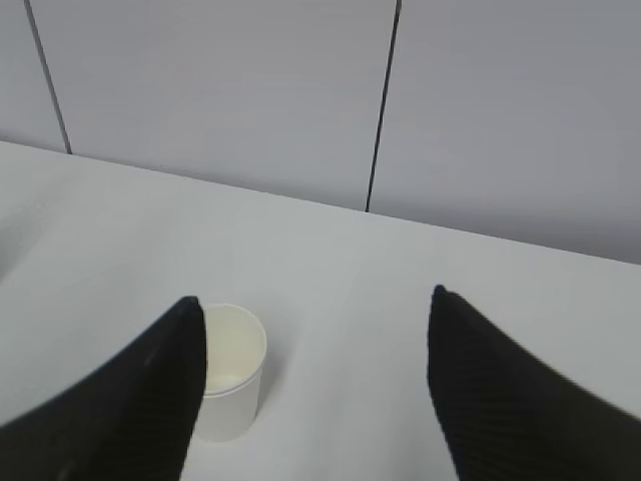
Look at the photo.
Question: At what distance from the camera does point x=468, y=160 appear? Answer in centimeters.
Answer: 54.8

Question: At what distance from the camera does point x=10, y=66 appear? Answer in centimeters.
Answer: 60.5

Question: At what distance from the camera does point x=164, y=202 appear? Answer in centimeters.
Answer: 59.7

